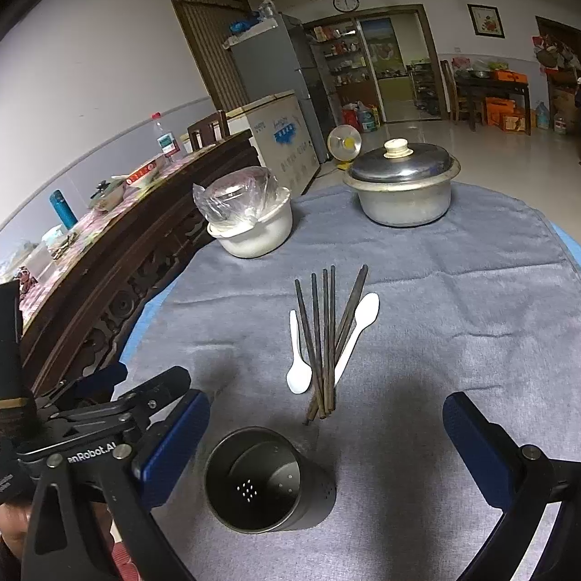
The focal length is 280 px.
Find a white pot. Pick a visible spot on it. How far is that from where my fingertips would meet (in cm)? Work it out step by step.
Where the fingertips would meet: pixel (326, 387), depth ≈ 12.9 cm
White pot: pixel (272, 230), depth ≈ 51.4 cm
Forward = object depth - fingertip depth = 51.4 - 12.9 = 38.5 cm
Right of the fingertips ≈ -9.9 cm
Down from the fingertips ≈ -18.8 cm
Total distance = √(forward² + right² + down²) = √(38.5² + (-9.9)² + (-18.8)²) = 44.0 cm
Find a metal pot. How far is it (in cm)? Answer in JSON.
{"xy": [401, 182], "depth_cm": 40.6}
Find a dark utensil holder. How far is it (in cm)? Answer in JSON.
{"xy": [262, 485], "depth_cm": 22.5}
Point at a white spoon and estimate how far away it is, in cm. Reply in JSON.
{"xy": [365, 314], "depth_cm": 36.8}
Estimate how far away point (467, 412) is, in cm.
9.1
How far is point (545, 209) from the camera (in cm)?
137.8
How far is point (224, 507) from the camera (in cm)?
16.5
